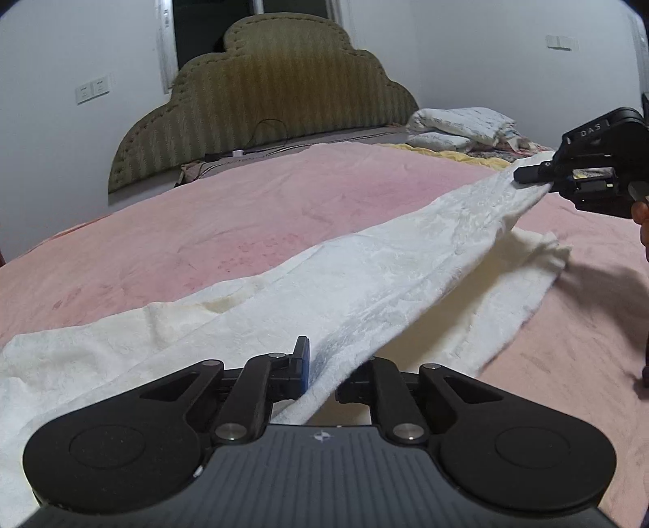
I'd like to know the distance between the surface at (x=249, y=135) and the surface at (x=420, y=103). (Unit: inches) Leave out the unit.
56.4
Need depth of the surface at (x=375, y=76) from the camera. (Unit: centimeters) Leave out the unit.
173.3
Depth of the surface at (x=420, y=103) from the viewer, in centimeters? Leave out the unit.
203.7
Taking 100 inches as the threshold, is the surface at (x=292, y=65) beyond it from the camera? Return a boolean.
false
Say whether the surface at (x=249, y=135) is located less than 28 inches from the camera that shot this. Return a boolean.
false
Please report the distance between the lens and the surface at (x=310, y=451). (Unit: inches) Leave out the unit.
2.2
